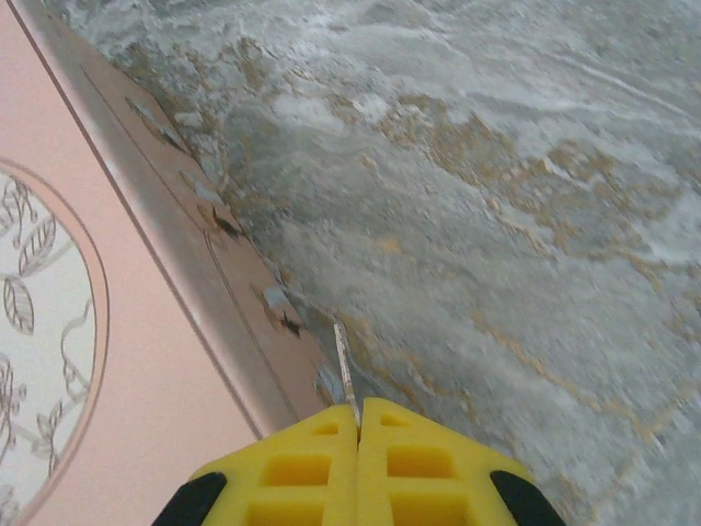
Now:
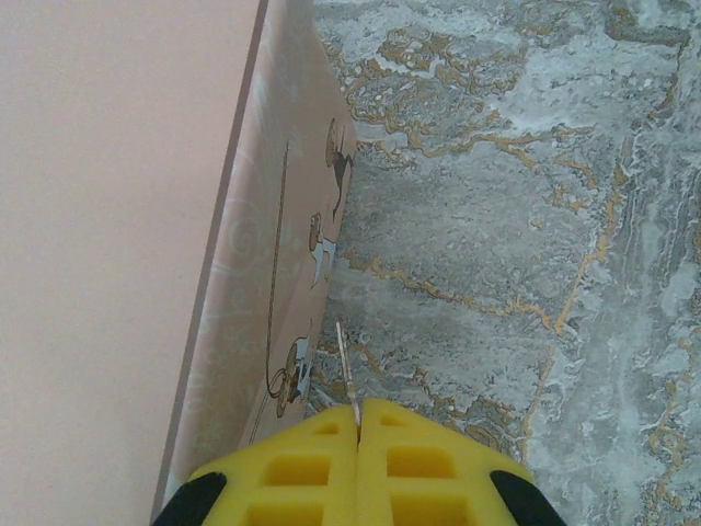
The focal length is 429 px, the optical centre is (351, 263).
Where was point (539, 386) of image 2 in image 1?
[615, 482]
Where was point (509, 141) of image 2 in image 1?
[644, 264]
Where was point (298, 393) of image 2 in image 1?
hidden
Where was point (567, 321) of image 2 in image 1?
[656, 434]
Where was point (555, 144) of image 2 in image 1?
[686, 278]
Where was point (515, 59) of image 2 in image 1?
[668, 196]
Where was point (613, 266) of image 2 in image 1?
out of view
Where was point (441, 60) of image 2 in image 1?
[602, 178]
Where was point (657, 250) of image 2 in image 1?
out of view
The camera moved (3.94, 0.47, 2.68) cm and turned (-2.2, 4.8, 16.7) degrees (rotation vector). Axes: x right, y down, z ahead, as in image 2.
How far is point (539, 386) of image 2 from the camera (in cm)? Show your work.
Same point in image 1: (615, 482)
Lens distortion: small
With the camera's turn undone = (615, 482) rotated by (2.2, -4.8, -16.7) degrees = (610, 378)
Shift in x = 610 - 539 = 71 px
Pixels from centre = 610 - 351 = 259 px
Depth = (focal length × move right - pixels from centre × move ahead) / shift = (429 × 3.94 - 259 × 2.68) / 71 = (1690.26 - 694.12) / 71 = 996.14 / 71 = 14.0 cm
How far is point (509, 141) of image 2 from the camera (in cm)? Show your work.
Same point in image 1: (644, 264)
Lens distortion: small
With the camera's turn undone = (644, 264) rotated by (2.2, -4.8, -16.7) degrees = (582, 173)
Shift in x = 582 - 509 = 73 px
Pixels from centre = 582 - 351 = 231 px
Depth = (focal length × move right - pixels from centre × move ahead) / shift = (429 × 3.94 - 231 × 2.68) / 73 = (1690.26 - 619.08) / 73 = 1071.18 / 73 = 14.7 cm
